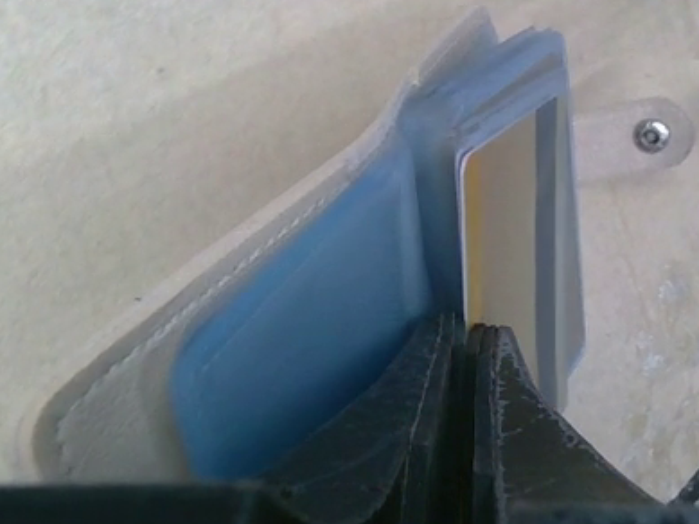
The point at column 527, row 422 — depth?
[1] 0.247 m [2] 0.091 m [3] 0.150 m
[2]

Less than 0.1 m from the camera: is that where the point at column 615, row 266 is?
[1] No [2] Yes
[1]

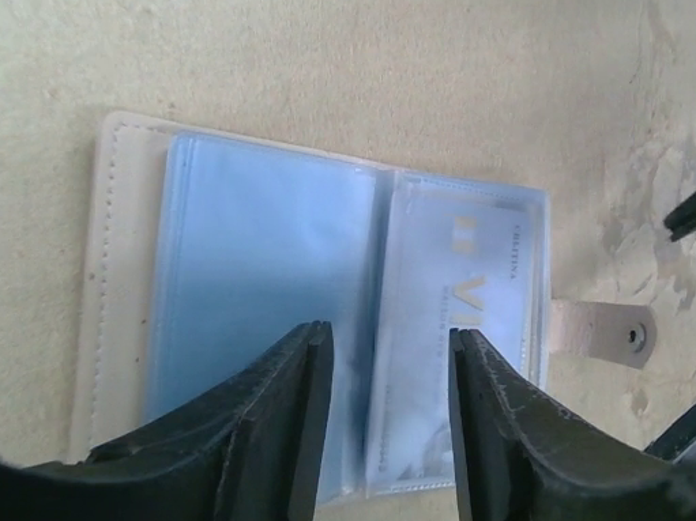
The point at column 83, row 396 — depth?
[1] 0.148 m [2] 0.309 m [3] 0.102 m [4] 0.213 m
[1]

Less than 0.3 m from the camera: is that where the point at column 71, row 41 is?
[1] No [2] Yes
[2]

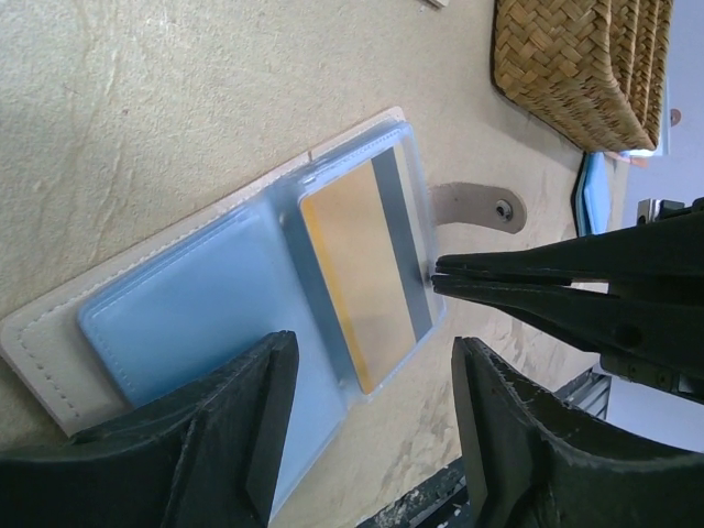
The point at column 281, row 89 — depth?
[1] 0.085 m [2] 0.156 m
[2]

Less than 0.08 m from the camera: is that where the point at column 196, row 183 is?
[1] No [2] Yes
[1]

